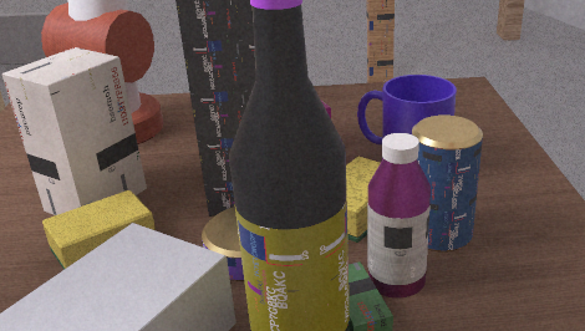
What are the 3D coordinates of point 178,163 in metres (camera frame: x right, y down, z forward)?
(-0.138, -0.002, 0.800)

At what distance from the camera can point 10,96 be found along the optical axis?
65.5 centimetres

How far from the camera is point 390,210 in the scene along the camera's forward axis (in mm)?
513

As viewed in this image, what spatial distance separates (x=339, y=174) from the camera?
40.4 centimetres

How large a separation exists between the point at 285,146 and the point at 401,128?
0.34m

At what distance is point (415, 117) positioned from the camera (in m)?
0.68

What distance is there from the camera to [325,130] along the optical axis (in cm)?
39.4

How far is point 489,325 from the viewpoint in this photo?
0.52m

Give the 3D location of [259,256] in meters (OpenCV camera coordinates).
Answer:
(-0.021, 0.060, 0.422)

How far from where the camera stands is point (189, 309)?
48.7 centimetres

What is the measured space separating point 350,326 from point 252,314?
0.280 ft

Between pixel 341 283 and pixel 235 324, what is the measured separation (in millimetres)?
139

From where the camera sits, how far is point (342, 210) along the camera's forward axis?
1.384ft

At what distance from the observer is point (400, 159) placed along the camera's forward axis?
0.50 meters

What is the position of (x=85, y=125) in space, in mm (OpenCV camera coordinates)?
(-203, -40, 658)
